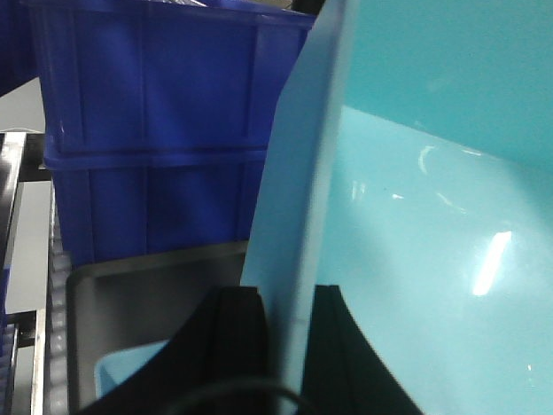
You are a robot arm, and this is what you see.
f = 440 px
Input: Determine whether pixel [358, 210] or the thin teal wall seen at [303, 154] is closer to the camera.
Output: The thin teal wall seen at [303, 154] is the nearer one.
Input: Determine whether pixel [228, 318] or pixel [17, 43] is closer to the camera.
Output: Pixel [228, 318] is the nearer one.
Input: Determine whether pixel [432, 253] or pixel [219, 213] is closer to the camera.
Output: Pixel [432, 253] is the nearer one.
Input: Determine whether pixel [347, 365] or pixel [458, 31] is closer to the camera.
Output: Pixel [347, 365] is the nearer one.
